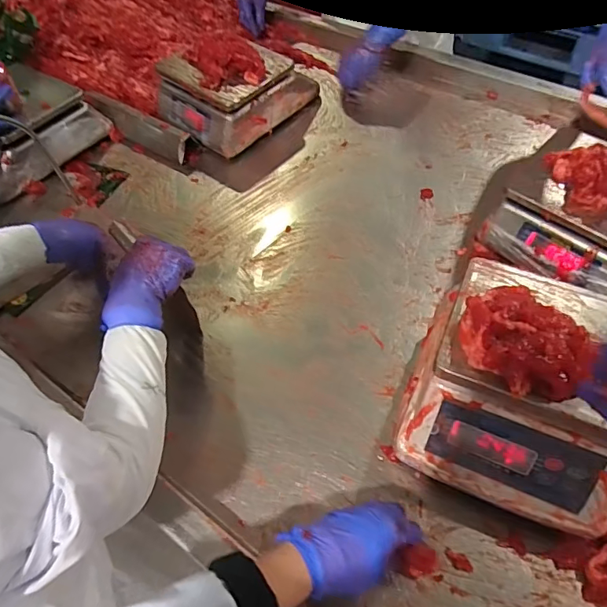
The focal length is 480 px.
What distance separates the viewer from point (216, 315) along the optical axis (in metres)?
0.719

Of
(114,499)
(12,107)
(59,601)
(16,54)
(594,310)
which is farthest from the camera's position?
(16,54)

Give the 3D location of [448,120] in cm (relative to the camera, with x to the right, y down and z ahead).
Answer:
(29.2, -36.8, 96.6)

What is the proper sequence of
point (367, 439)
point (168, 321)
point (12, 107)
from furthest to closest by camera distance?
point (12, 107)
point (168, 321)
point (367, 439)

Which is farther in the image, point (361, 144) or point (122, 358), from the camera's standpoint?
point (361, 144)

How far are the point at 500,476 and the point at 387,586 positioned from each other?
168 mm

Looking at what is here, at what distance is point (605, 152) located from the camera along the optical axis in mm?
665

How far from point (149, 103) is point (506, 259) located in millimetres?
817

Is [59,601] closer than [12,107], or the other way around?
[59,601]

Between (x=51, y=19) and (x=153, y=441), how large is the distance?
1.198m

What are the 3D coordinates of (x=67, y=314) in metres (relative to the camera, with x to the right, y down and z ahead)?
(-0.365, 0.018, 0.741)

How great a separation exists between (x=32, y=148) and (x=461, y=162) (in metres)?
0.789

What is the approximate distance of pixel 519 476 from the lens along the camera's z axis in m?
0.507

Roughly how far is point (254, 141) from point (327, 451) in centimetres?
63.0

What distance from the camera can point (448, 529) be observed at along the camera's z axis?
540 millimetres

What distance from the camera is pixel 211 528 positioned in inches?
20.21

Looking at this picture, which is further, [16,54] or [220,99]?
[16,54]

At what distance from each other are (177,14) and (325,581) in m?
1.234

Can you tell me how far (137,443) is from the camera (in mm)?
441

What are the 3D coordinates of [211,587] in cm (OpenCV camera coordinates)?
(-7.0, 21.6, 36.4)

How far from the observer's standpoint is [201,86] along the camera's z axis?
893mm

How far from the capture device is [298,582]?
39.2cm

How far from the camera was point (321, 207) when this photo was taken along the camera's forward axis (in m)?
0.863
